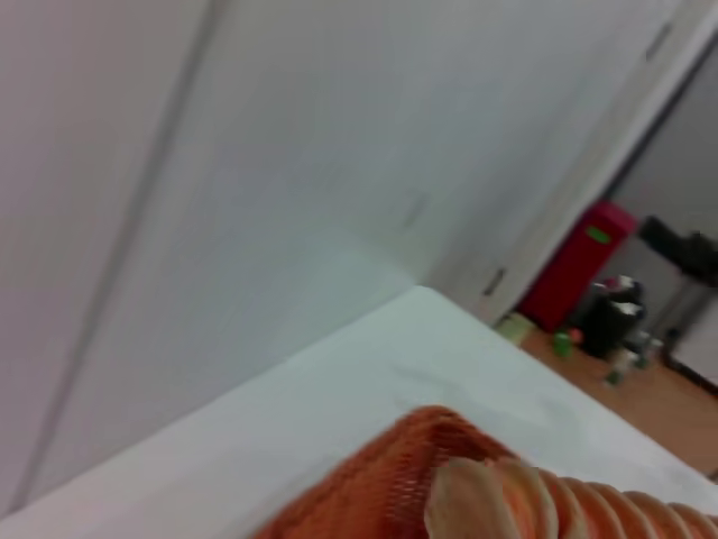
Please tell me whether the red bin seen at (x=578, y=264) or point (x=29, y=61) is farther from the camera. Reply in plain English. That's the red bin seen at (x=578, y=264).
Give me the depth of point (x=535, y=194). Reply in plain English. Around 126.2 cm.
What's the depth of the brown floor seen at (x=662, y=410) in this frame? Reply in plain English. Depth: 283.2 cm.
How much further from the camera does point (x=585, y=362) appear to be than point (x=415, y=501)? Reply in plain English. It's 246.2 cm deeper.
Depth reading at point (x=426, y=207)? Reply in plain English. Roughly 68.5 cm from the viewpoint.
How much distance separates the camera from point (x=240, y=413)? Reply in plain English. 51.6 cm.
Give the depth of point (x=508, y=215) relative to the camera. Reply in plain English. Around 114.6 cm.
